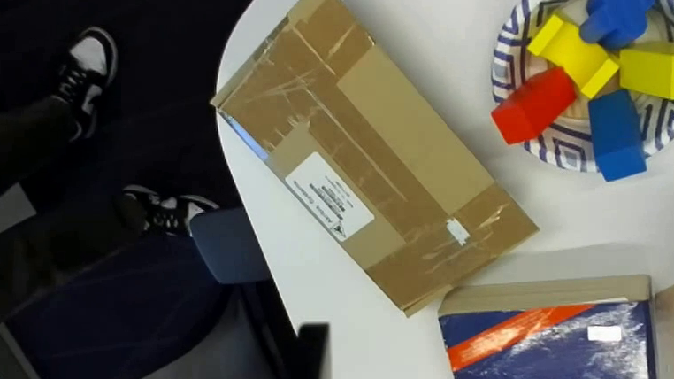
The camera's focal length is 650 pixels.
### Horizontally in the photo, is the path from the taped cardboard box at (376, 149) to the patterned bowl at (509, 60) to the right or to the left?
Right

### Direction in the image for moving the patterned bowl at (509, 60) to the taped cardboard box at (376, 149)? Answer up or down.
Down

